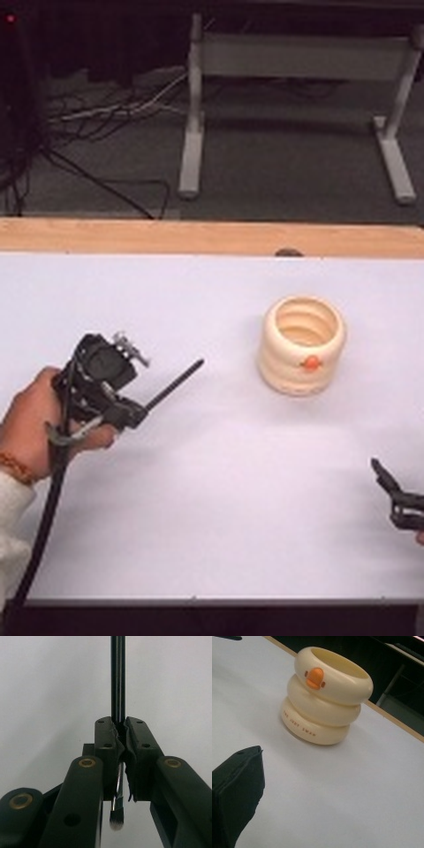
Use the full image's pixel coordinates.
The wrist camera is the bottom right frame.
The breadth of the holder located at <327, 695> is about 96 mm.
